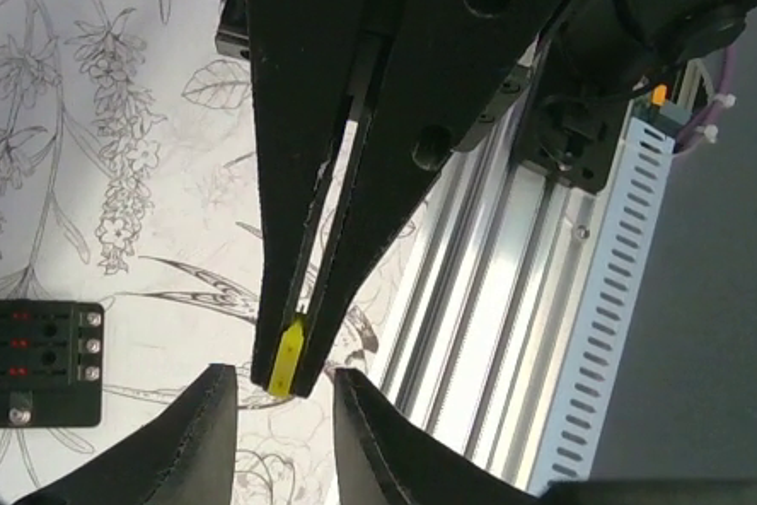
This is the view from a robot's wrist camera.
The straight-line distance between the gripper tips and the thin yellow fuse at (292, 343) is 0.5 in.
